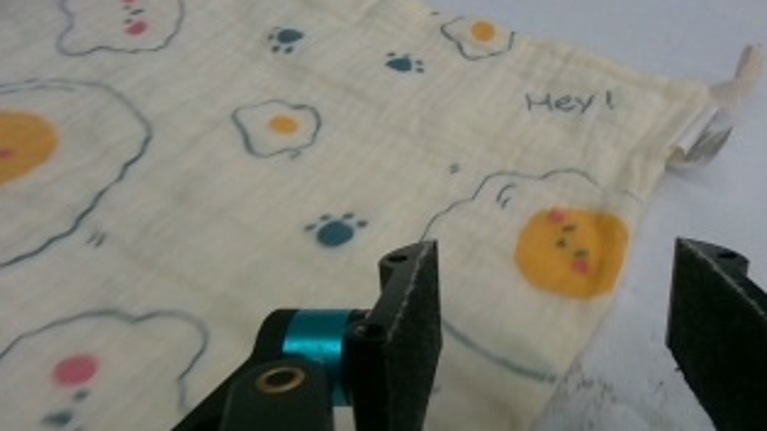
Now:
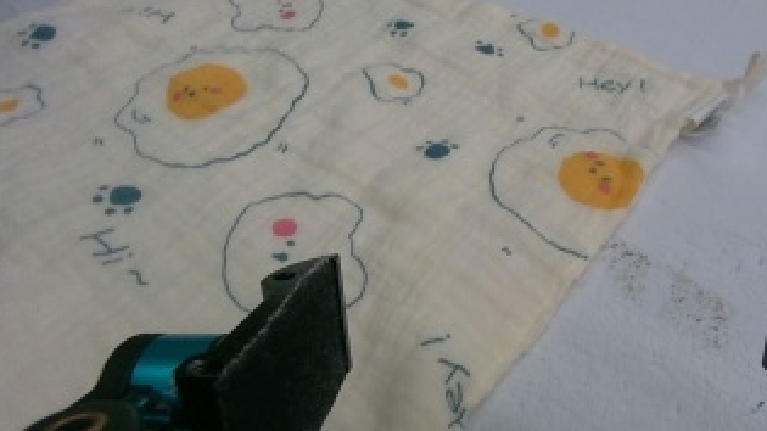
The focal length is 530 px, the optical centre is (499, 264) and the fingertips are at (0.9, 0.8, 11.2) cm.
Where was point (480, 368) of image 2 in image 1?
out of view
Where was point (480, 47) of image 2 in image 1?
[393, 61]
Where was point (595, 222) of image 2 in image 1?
[567, 322]
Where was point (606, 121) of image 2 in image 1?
[568, 157]
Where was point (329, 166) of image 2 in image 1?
[165, 266]
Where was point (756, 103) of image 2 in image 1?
[755, 115]
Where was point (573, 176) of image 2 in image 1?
[534, 252]
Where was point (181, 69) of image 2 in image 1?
out of view
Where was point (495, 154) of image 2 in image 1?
[423, 228]
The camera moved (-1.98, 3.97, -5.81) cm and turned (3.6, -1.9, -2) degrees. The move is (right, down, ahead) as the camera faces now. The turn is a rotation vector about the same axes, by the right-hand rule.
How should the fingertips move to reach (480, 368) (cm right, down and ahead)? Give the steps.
Match in image 1: out of view, so can't triangulate
Depth by eye ≈ 15.7 cm
Right of the camera = (x - centre x) · depth / focal length = (480 - 499) · 15.7 / 530 = -0.6 cm
Down from the camera = (y - centre y) · depth / focal length = (368 - 264) · 15.7 / 530 = 3.1 cm
Offset = (right, down, depth) - fingertips = (-0.6, 3.1, 15.7) - (0.9, 0.8, 11.2) = (-1.5, 2.3, 4.5) cm
Between the fingers? no
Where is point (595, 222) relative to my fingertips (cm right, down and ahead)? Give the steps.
Match in image 1: (567, 322)
Lens distortion: small
Corrected for the turn = (567, 322) rotated by (-3.6, 1.9, 2) degrees = (583, 359)
Disparity in y = 359 - 222 = 137 px
Pixels from centre = 359 - 264 = 95 px
Depth = (focal length · move down - pixels from centre · move ahead) / disparity = (530 · 3.97 - 95 · (-5.81)) / 137 = (2104.1 - (-551.95)) / 137 = 2656.05 / 137 = 19.4 cm
Right of the camera = (x - centre x) · depth / focal length = (595 - 499) · 19.4 / 530 = 3.5 cm
Down from the camera = (y - centre y) · depth / focal length = (222 - 264) · 19.4 / 530 = -1.5 cm
Offset = (right, down, depth) - fingertips = (3.5, -1.5, 19.4) - (0.9, 0.8, 11.2) = (2.6, -2.3, 8.2) cm
Between the fingers? no
